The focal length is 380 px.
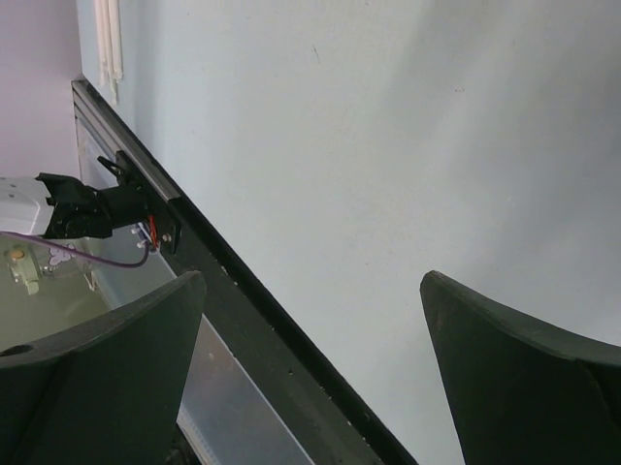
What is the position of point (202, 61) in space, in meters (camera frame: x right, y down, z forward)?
(-0.120, -0.185, 0.401)

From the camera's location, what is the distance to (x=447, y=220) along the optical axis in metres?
0.26

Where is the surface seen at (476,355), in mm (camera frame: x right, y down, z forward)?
(43, 32, 100)

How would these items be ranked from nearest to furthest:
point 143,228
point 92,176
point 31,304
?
point 143,228 < point 92,176 < point 31,304

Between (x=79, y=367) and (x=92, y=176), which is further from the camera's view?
(x=92, y=176)

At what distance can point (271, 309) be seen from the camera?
0.46 meters

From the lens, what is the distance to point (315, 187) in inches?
13.28

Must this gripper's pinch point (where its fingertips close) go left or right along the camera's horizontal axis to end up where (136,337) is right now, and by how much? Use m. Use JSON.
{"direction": "left", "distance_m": 0.043}

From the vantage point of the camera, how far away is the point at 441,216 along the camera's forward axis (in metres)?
0.26

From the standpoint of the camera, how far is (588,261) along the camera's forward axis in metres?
0.21

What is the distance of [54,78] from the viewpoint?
0.68 m

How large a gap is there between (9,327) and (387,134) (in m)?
1.31

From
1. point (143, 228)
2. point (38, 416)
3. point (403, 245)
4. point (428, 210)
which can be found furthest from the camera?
point (143, 228)

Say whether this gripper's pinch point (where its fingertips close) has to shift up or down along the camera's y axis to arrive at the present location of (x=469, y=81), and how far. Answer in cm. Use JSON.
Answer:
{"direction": "up", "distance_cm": 10.7}

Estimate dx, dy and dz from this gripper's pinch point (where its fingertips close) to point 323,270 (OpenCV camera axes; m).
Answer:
(0.009, 0.017, 0.213)

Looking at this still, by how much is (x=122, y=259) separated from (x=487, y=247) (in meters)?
0.76

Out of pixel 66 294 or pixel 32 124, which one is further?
pixel 66 294

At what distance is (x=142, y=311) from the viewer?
0.331ft

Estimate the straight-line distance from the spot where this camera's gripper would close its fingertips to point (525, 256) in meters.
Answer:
0.15

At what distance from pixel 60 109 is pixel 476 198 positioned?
795 mm

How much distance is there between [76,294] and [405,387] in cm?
115.5

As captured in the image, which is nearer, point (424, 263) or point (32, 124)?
point (424, 263)

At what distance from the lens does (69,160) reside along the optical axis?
799mm

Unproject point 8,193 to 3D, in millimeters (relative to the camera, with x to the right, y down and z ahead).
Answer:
(-378, -52, 463)

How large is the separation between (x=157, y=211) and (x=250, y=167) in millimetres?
253

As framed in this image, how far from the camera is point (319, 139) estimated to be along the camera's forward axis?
31.7cm

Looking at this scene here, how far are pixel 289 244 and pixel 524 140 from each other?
0.773 feet
